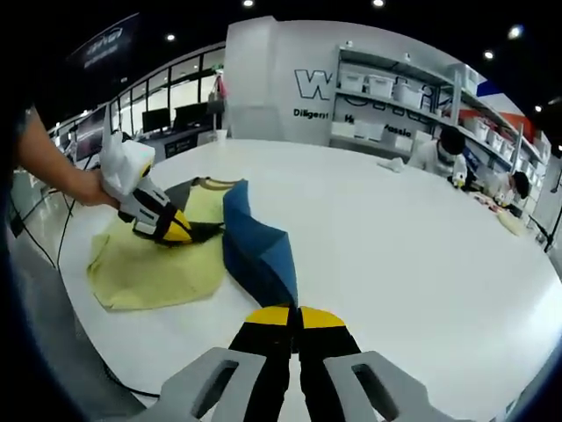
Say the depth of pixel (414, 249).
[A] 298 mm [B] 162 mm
[A]
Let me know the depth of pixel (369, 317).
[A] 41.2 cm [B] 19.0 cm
[B]
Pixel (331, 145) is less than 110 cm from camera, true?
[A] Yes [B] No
[B]
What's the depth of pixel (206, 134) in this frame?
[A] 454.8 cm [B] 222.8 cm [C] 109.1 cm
[B]
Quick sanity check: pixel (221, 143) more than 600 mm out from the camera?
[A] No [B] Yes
[B]
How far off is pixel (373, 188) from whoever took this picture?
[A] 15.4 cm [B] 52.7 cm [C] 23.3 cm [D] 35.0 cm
[B]
